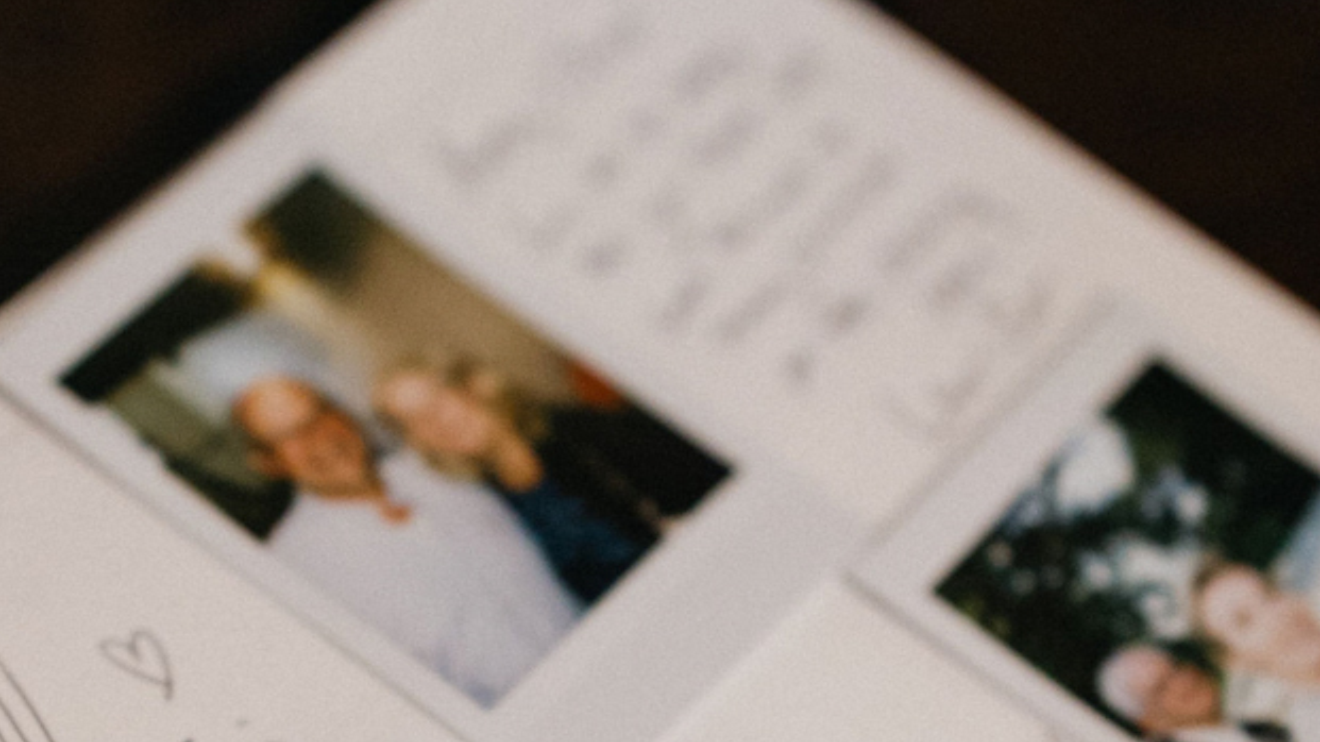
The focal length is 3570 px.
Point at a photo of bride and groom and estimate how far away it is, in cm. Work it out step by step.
Pixel: (398, 439)
Opposite edges: (154, 302), (628, 570)
Size in the image = sqrt((628 - 154)^2 + (570 - 302)^2) = 545 px
Physical size: about 6.1 cm
Distance from the camera = focal length * physical size / size in the image = 3570 * 6.1 / 545 = 40.0 cm
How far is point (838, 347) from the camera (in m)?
0.417
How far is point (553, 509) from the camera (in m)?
0.401
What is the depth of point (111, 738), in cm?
38.2
